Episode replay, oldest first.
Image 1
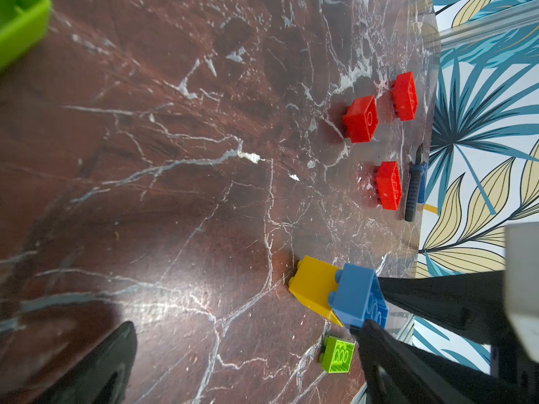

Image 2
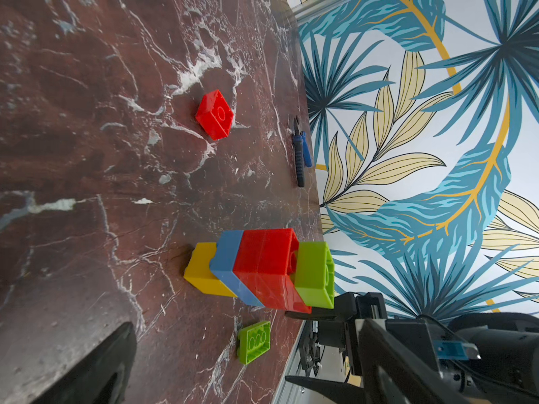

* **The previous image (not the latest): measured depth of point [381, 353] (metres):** 0.08
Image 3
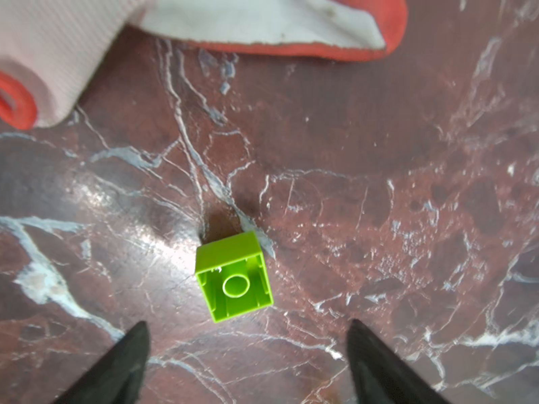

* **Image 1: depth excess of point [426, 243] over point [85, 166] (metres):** 0.64
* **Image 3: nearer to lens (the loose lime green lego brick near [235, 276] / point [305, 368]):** loose lime green lego brick near [235, 276]
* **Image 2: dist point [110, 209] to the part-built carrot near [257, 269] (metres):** 0.10
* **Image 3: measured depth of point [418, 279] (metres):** 0.18
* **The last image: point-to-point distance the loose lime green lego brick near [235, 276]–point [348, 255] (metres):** 0.08
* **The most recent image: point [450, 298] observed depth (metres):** 0.19
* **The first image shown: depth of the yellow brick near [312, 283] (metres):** 0.18
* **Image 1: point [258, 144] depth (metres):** 0.15
